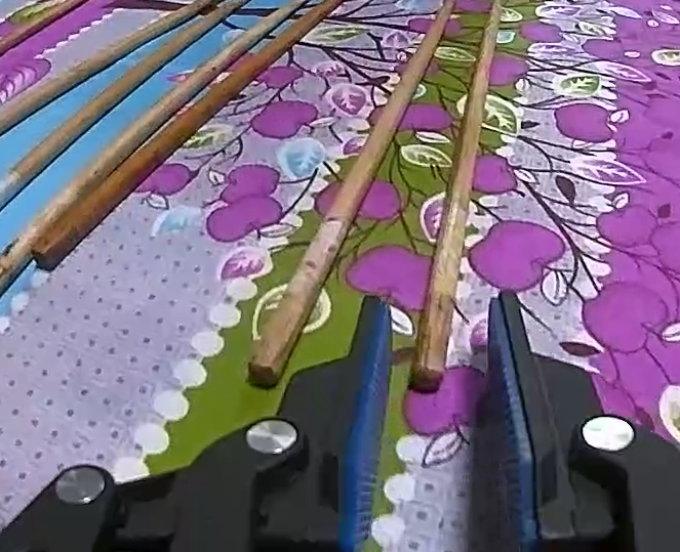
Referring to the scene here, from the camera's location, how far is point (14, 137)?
0.21 m

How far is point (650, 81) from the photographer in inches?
8.75

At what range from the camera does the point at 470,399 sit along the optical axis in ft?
0.41

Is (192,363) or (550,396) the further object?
(192,363)

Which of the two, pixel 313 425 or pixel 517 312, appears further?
pixel 517 312

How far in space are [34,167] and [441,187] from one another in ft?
0.43

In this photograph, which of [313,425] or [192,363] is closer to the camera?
[313,425]

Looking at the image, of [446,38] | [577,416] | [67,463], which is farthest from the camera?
[446,38]

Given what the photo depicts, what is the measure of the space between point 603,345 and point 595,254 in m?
0.03

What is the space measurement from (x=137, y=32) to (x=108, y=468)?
22.3cm

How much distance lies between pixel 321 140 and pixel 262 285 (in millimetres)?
65

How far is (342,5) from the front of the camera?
0.952 feet

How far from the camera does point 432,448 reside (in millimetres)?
117

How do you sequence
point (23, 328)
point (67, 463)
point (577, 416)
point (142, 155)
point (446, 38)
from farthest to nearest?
point (446, 38)
point (142, 155)
point (23, 328)
point (67, 463)
point (577, 416)

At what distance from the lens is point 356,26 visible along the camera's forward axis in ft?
0.88

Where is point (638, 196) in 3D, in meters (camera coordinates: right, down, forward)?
(0.087, -0.022, 0.168)

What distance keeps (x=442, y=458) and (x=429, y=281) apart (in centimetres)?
4.6

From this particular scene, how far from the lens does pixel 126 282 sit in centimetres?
15.4

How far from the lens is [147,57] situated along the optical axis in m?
0.25

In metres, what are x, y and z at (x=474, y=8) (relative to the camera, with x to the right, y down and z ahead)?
(0.064, -0.130, 0.283)

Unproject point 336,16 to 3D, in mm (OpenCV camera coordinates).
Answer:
(-4, -120, 276)

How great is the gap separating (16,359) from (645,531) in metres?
0.13

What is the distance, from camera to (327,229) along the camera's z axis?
159mm
